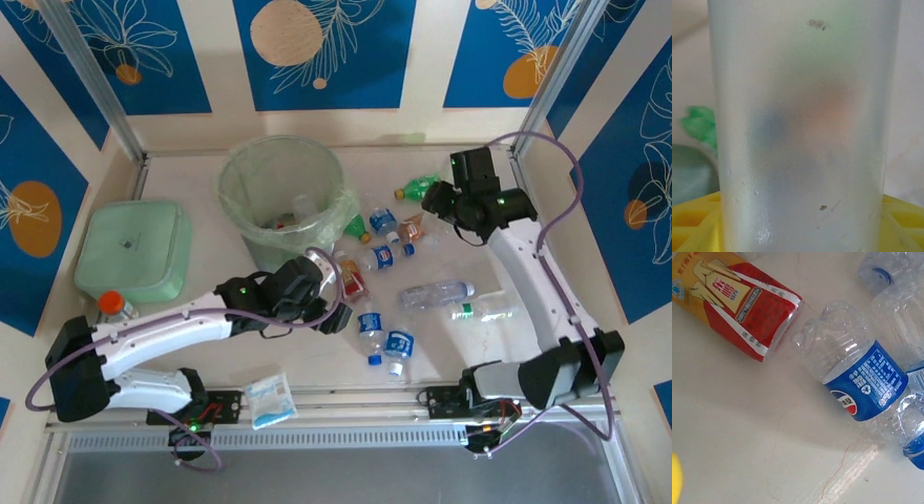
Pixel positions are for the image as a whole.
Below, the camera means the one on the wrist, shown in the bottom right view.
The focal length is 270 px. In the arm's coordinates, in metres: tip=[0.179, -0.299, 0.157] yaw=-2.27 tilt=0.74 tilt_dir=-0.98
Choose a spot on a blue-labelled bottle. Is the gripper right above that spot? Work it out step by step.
Blue-labelled bottle: at (868, 376)
Going straight down, the gripper lands at: (766, 448)
Offset right in the picture ≈ 0.067 m
Offset up in the picture ≈ 0.052 m
Picture right, in the arm's axes = (cos(yaw), sin(yaw)) = (cos(-2.27), sin(-2.27)) = (-0.644, -0.765)
Picture up, in the arm's axes = (-sin(yaw), cos(yaw)) = (0.765, -0.644)
Move = offset right × picture right + offset up × picture up = 0.067 × (-0.644, -0.765) + 0.052 × (0.765, -0.644) = (-0.003, -0.085) m
New position = tip + move = (0.179, -0.299) + (-0.003, -0.085) = (0.176, -0.384) m
Distance to move = √((-0.003)² + (-0.085)²) = 0.085 m
Lined up (within 0.02 m)? 0.085 ≥ 0.02, so no
